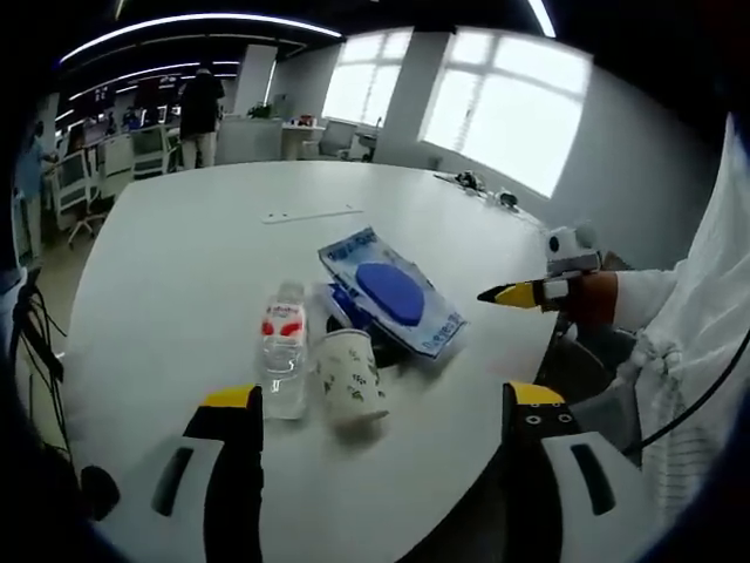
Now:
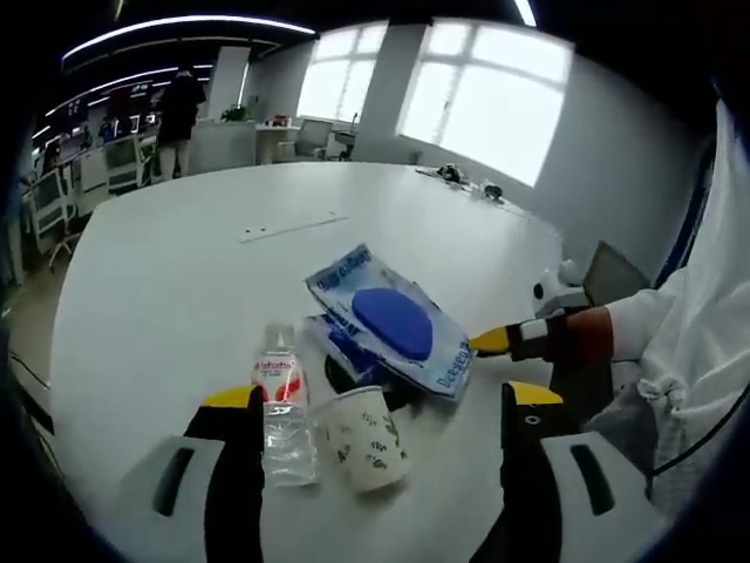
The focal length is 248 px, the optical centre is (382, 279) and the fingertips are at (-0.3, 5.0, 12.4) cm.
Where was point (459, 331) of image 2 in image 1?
[449, 307]
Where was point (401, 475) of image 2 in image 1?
[377, 410]
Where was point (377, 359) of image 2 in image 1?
[372, 318]
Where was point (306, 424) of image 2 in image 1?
[303, 370]
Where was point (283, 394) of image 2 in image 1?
[286, 330]
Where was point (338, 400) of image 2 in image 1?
[329, 337]
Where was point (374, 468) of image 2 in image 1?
[352, 399]
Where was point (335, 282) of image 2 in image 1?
[343, 255]
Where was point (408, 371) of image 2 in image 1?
[398, 331]
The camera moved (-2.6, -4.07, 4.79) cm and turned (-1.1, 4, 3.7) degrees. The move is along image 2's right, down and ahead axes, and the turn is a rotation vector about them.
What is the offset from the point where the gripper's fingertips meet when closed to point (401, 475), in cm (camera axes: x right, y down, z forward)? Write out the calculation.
Same point in image 1: (377, 410)
Lens distortion: too large to triangulate
Depth: about 14.6 cm
Right of the camera: about 1.5 cm
Down from the camera: about 15.1 cm
Offset = (right, down, depth) - fingertips = (1.5, 15.1, 14.6) - (-0.3, 5.0, 12.4) = (1.8, 10.1, 2.2) cm
If I closed now, would that point be between the fingertips? no
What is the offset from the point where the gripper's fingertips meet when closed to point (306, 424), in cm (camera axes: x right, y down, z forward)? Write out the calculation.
Same point in image 1: (303, 370)
Lens distortion: too large to triangulate
Depth: about 16.8 cm
Right of the camera: about -6.1 cm
Down from the camera: about 11.6 cm
Offset = (right, down, depth) - fingertips = (-6.1, 11.6, 16.8) - (-0.3, 5.0, 12.4) = (-5.8, 6.6, 4.4) cm
If I closed now, would that point be between the fingertips? no
